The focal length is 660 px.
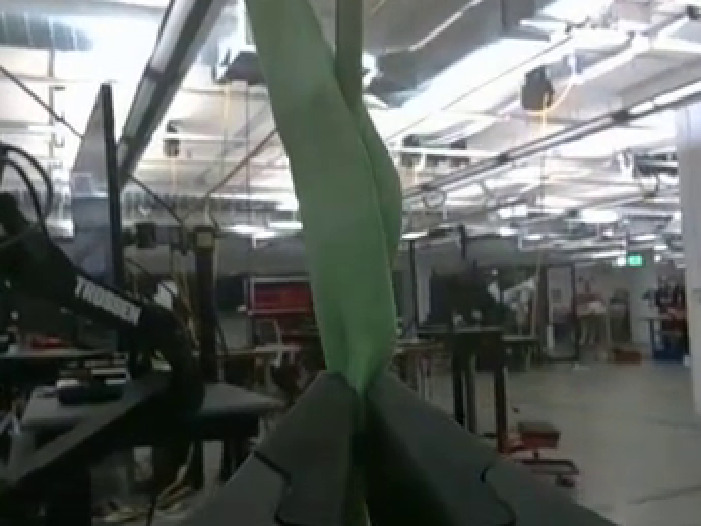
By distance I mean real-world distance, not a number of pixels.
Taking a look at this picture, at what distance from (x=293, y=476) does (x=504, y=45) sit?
444.4 cm

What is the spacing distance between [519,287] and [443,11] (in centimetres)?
229.9

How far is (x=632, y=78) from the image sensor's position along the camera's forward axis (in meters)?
4.94

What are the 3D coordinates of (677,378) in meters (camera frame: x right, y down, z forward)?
(2.677, 0.959, 5.651)

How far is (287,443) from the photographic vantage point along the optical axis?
0.08 metres

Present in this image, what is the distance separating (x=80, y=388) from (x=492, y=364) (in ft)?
12.38

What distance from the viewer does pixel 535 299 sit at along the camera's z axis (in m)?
5.48

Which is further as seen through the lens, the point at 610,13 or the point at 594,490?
the point at 610,13

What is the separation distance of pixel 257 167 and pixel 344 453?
208.78 inches

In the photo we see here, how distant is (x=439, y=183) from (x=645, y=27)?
181.4 cm

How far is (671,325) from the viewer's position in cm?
566.1

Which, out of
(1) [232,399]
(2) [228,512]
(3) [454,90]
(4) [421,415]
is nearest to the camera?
(2) [228,512]

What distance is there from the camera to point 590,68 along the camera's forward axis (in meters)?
4.79

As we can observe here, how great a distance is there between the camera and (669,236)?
227.77 inches

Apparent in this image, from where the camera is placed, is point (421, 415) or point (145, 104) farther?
point (145, 104)

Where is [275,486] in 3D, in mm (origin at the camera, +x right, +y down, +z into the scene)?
(-8, 23, 66)

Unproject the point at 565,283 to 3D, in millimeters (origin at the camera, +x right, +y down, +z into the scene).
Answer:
(1741, 170, 5562)

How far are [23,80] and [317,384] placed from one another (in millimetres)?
4806

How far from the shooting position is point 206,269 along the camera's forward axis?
1.64 meters

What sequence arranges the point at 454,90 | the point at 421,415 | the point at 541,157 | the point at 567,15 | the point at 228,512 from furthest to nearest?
the point at 541,157 > the point at 454,90 > the point at 567,15 > the point at 421,415 > the point at 228,512

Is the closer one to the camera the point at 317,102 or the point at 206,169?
the point at 317,102

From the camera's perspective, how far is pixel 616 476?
3.92 m

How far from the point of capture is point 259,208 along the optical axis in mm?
5251
